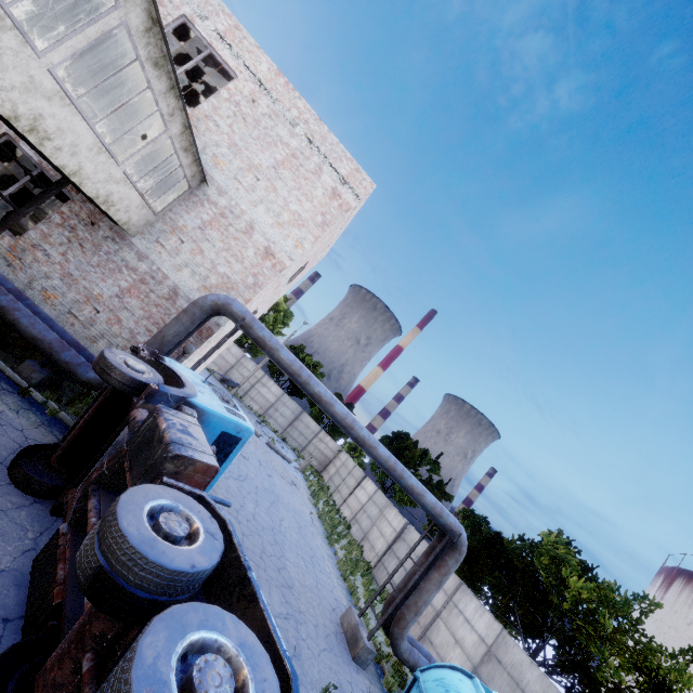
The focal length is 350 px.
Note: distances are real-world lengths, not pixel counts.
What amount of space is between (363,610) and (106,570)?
12.0 metres

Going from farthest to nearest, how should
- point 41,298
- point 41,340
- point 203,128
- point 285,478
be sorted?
point 285,478 → point 203,128 → point 41,298 → point 41,340

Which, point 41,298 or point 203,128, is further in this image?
point 203,128

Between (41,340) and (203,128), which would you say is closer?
(41,340)

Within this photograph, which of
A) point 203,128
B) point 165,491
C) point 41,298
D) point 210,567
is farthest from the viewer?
point 203,128

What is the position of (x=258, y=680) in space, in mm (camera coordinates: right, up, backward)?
(-710, -2689, -2789)

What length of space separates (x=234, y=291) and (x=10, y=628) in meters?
9.59

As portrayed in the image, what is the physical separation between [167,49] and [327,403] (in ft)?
29.7

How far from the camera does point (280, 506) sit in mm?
17750

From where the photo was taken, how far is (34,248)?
35.3 feet

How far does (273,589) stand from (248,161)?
1415 cm

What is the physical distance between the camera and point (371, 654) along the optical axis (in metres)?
10.9

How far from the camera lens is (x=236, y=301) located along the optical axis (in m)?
10.3

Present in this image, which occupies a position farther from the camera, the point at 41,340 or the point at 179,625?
the point at 41,340

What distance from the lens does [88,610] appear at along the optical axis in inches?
144

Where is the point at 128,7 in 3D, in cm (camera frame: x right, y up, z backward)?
(-355, 553, -564)

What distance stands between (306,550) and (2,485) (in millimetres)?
12359

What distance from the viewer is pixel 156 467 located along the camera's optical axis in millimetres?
4617

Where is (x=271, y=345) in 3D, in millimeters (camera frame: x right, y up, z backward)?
(-2262, 16, -10414)

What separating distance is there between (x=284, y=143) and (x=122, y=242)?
21.7 ft

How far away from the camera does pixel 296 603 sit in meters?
10.8

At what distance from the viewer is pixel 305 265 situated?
18.5 meters

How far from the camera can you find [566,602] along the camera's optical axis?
592 inches
